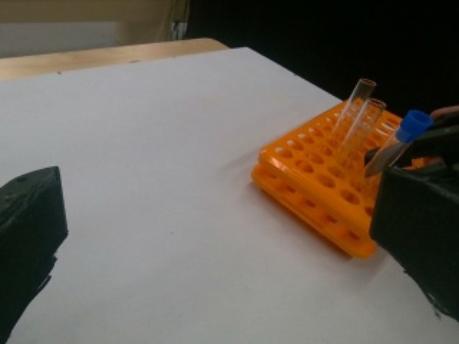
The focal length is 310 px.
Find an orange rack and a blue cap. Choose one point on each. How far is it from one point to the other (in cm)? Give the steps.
Orange rack: at (320, 189), depth ~ 25.9 cm
Blue cap: at (416, 122), depth ~ 21.2 cm
Difference across the image ~ 6.7 cm
Depth difference = 25.9 - 21.2 = 4.7 cm
Distance = sqrt(difference across the image**2 + depth difference**2) = sqrt(6.7**2 + 4.7**2) = 8.2 cm
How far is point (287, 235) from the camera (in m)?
0.28
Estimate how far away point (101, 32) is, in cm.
231.5
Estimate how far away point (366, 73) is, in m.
1.02
